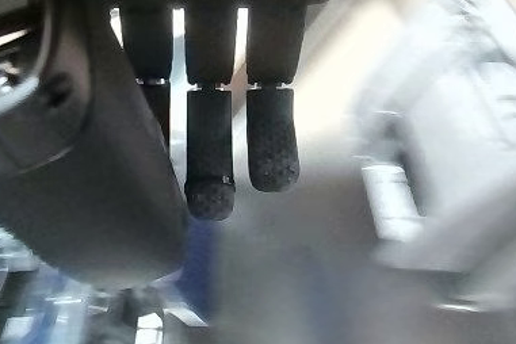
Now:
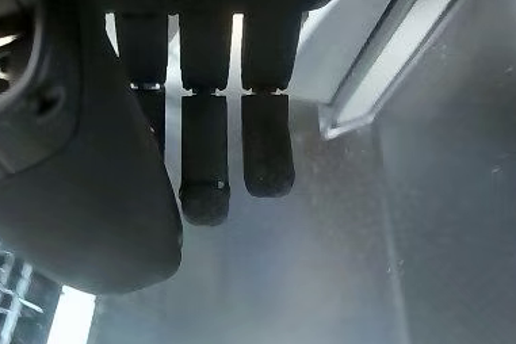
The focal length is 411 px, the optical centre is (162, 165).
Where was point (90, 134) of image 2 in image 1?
on the gripper
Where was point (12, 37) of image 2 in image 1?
on the gripper
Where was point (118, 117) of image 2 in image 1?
on the gripper
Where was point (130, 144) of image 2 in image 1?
on the gripper
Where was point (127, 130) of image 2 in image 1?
on the gripper
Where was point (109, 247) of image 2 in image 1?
on the gripper
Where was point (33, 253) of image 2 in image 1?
on the gripper
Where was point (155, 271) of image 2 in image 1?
on the gripper
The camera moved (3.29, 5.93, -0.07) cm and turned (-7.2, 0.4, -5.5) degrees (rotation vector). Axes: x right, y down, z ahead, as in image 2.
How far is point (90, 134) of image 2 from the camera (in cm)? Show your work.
Same point in image 1: it moves with the camera, so can't triangulate
Estimated depth ≈ 6.1 cm
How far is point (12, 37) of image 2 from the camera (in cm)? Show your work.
Same point in image 1: it moves with the camera, so can't triangulate
Estimated depth ≈ 5.2 cm
